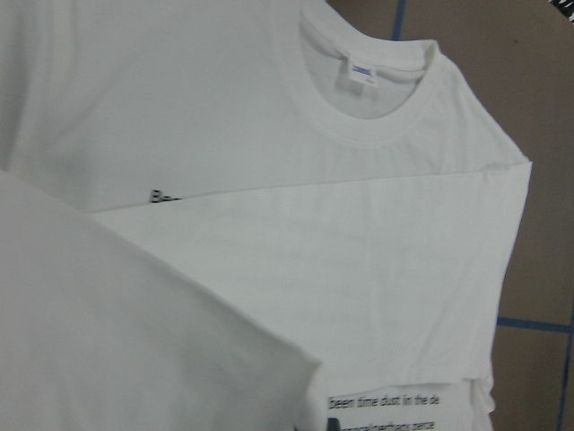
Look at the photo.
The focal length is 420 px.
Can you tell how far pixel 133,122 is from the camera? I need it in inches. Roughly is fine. 11 inches
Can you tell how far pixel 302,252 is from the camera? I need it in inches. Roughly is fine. 13 inches
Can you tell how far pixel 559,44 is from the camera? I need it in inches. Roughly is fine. 22 inches
